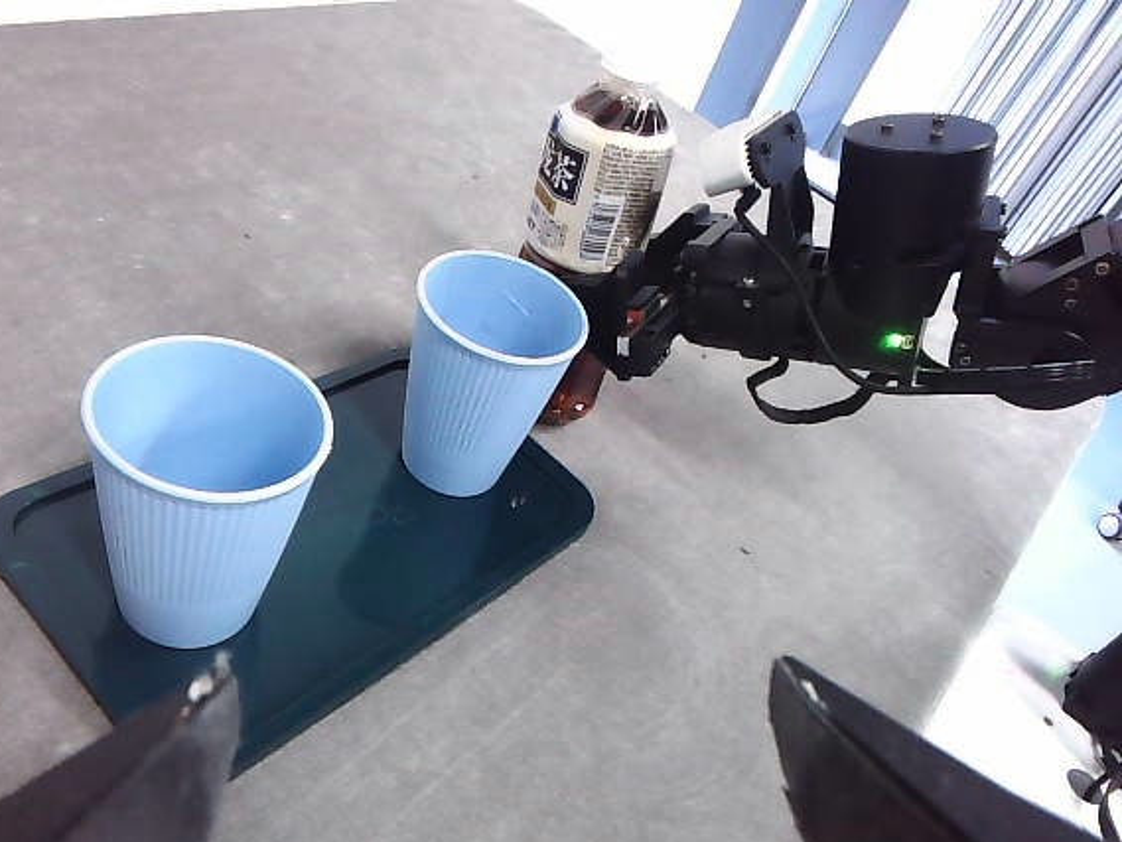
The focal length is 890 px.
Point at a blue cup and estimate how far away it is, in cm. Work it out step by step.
Location: (208, 428)
Edges: (191, 336), (244, 623)
Size in the image = √((244 − 191)² + (623 − 336)²) = 292 px
Real size ≈ 12.1 cm
Depth = focal length × real size / size in the image = 890 × 12.1 / 292 = 36.9 cm
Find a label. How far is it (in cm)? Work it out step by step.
Location: (602, 178)
Edges: (576, 271), (612, 132)
Size in the image = √((612 − 576)² + (271 − 132)²) = 144 px
Real size ≈ 7.7 cm
Depth = focal length × real size / size in the image = 890 × 7.7 / 144 = 47.6 cm
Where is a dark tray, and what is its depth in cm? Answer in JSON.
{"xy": [387, 562], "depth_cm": 44.6}
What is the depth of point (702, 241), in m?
0.457
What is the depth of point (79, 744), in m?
0.343
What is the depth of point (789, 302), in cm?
44.2
